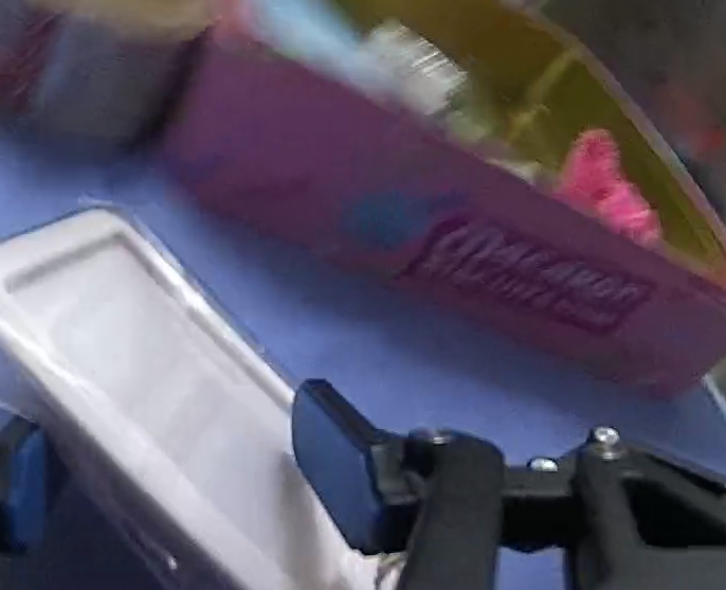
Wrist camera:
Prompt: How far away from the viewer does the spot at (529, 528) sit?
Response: About 3.9 in

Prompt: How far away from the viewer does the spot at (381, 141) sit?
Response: About 10.0 in

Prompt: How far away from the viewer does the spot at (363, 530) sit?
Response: About 4.1 in

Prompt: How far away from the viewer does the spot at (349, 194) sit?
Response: About 10.5 in

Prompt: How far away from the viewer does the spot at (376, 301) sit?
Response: About 11.1 in

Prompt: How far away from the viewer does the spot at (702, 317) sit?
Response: About 13.2 in

